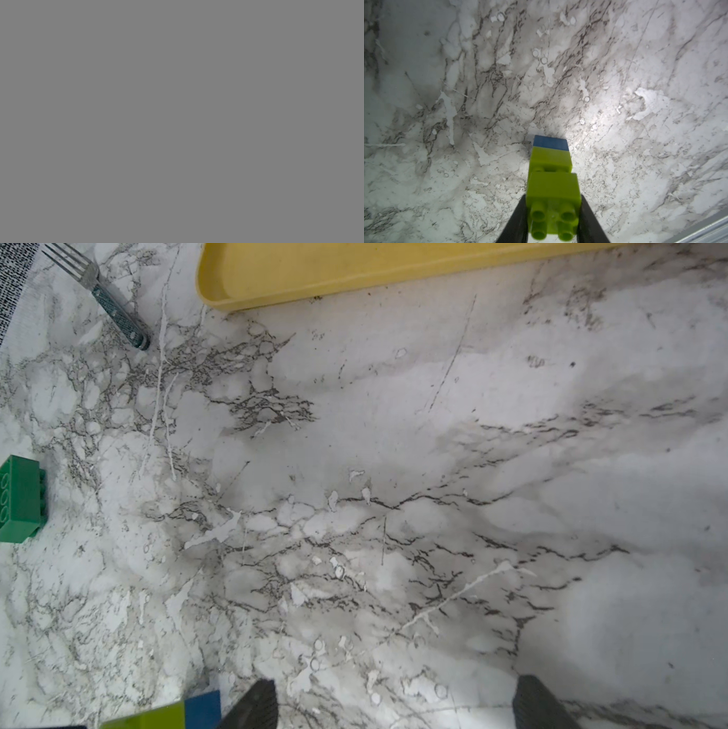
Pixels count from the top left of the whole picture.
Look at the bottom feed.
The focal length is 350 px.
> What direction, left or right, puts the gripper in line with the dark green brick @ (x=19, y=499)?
That's left.
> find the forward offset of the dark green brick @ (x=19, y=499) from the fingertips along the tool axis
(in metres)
0.200 m forward.
